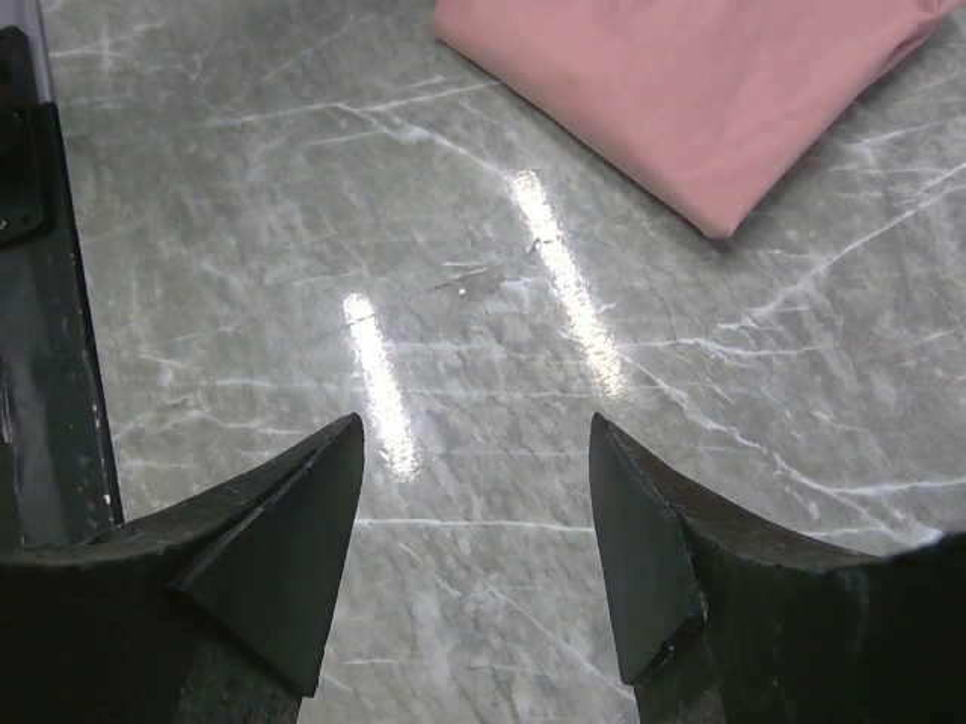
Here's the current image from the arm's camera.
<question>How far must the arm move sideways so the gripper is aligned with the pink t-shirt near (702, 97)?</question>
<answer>12.2 cm to the right</answer>
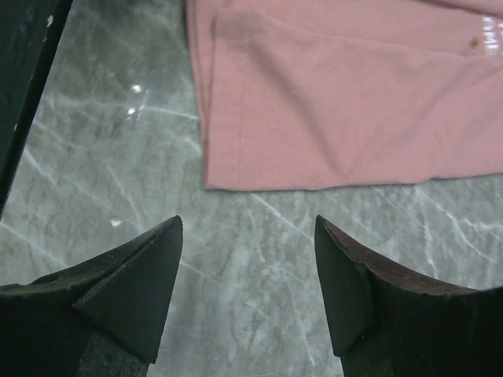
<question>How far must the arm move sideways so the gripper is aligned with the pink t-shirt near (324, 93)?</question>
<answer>6.1 cm to the right</answer>
